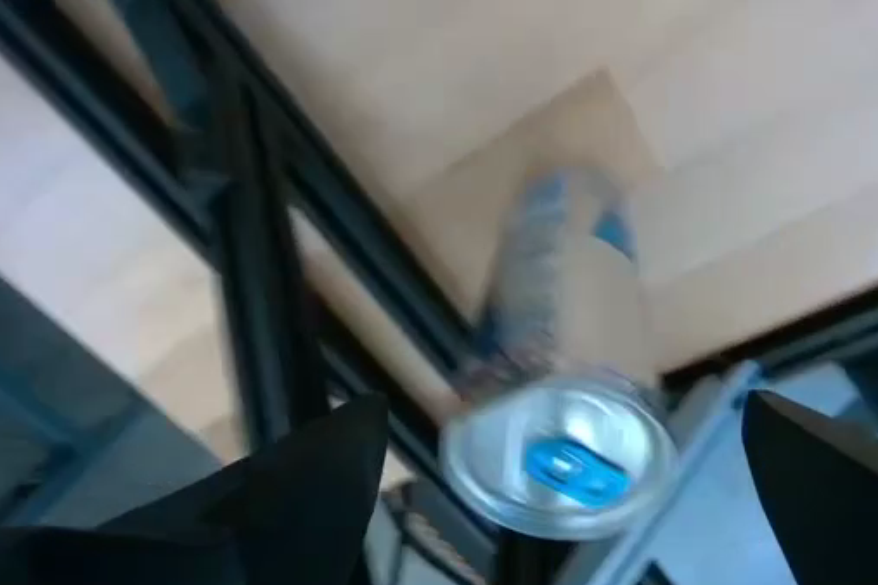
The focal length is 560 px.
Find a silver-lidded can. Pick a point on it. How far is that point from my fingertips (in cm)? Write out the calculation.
Where the fingertips would meet: at (555, 416), depth ≈ 11.0 cm
Silver-lidded can: at (555, 452), depth ≈ 13.8 cm
Ahead = object depth - fingertip depth = 13.8 - 11.0 = 2.8 cm
Right of the fingertips ≈ 0.3 cm
Down from the fingertips ≈ 1.4 cm
Distance = √(ahead² + right² + down²) = √(2.8² + 0.3² + 1.4²) = 3.1 cm
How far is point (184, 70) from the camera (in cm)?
19.5
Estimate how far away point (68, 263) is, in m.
0.29
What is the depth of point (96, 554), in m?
0.04
